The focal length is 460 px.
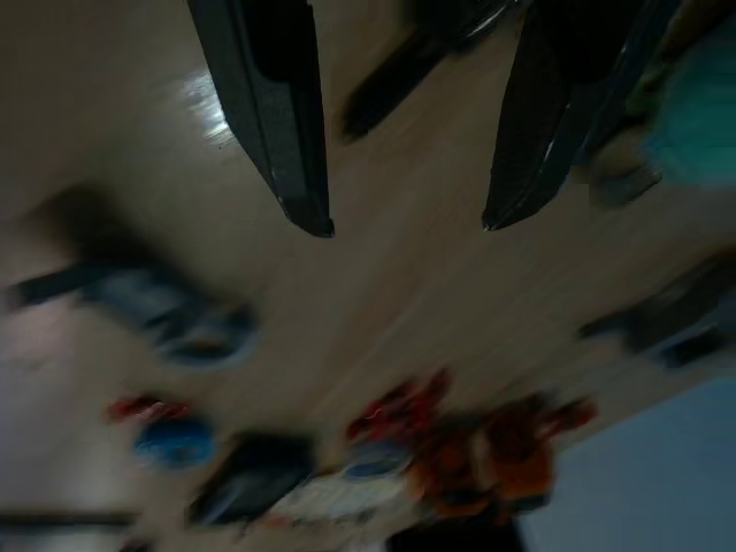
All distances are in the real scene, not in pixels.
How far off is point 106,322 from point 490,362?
32.2 cm

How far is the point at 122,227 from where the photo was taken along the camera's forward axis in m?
0.222

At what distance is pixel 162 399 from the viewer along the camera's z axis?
1.164 ft

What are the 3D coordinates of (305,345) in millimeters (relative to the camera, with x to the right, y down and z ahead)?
(-47, 47, 344)

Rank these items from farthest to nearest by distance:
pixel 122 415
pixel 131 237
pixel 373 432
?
pixel 373 432
pixel 122 415
pixel 131 237

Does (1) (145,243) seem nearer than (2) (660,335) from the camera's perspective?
Yes

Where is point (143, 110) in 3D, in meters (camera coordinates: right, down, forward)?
(-0.090, -0.069, 0.181)

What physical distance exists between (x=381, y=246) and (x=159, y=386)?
0.204m

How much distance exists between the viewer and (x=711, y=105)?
0.180 metres

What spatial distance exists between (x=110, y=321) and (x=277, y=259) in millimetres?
104

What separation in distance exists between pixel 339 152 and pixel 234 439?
33.6cm

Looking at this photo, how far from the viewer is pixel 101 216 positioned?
0.216 metres

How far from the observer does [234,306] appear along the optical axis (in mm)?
287

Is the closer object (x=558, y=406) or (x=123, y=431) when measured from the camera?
(x=123, y=431)

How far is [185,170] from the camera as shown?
20.7 cm

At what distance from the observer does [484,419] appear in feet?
1.783

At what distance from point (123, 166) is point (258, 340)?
15.9cm

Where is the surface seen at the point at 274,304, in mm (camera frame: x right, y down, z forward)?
(-61, 13, 295)

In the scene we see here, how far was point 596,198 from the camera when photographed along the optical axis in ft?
0.872

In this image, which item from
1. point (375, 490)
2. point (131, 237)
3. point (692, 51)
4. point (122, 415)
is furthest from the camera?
point (375, 490)

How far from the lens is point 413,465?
1.768 ft

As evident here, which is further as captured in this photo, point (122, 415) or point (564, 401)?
point (564, 401)
